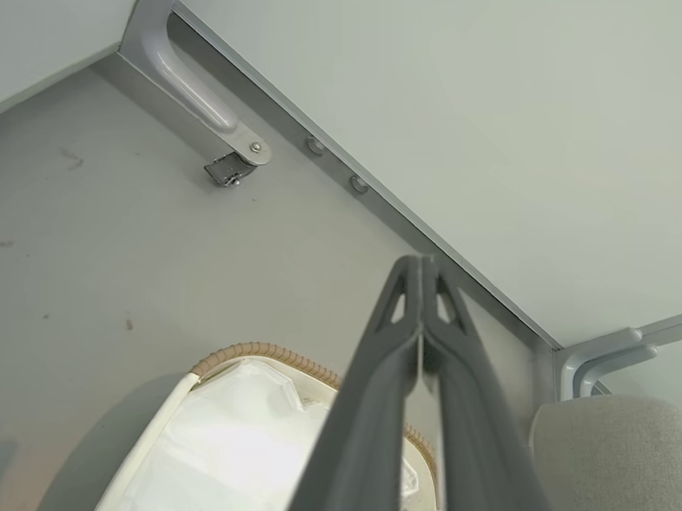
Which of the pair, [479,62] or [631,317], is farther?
[631,317]

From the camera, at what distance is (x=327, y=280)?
655 mm

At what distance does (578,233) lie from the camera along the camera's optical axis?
0.638 meters

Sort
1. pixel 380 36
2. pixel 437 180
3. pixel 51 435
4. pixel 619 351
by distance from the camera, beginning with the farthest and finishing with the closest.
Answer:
1. pixel 619 351
2. pixel 437 180
3. pixel 380 36
4. pixel 51 435

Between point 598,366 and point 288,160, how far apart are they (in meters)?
0.755

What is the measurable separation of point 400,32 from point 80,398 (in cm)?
53.1

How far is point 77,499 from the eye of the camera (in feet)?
1.305

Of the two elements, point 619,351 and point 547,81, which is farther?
point 619,351

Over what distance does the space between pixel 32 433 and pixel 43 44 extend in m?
0.341

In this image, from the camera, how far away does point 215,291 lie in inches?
21.69

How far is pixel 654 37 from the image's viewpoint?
420 mm

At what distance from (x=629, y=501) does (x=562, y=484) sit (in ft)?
0.291

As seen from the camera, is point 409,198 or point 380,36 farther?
point 409,198

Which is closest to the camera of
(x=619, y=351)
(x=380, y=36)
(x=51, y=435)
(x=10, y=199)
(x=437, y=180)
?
(x=51, y=435)

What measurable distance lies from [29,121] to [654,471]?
82.6 cm

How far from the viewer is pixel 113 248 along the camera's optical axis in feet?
1.649

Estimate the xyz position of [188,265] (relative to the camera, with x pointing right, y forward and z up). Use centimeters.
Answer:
(-18.2, 54.4, -1.1)

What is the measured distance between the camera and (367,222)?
0.763 metres

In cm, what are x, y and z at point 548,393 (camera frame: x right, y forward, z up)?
(46.3, 89.2, -31.1)

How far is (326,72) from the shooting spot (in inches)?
23.40

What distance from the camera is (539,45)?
472 mm

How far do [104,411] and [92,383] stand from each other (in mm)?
29

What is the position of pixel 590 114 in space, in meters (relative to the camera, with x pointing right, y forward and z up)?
(0.325, 0.504, 0.186)
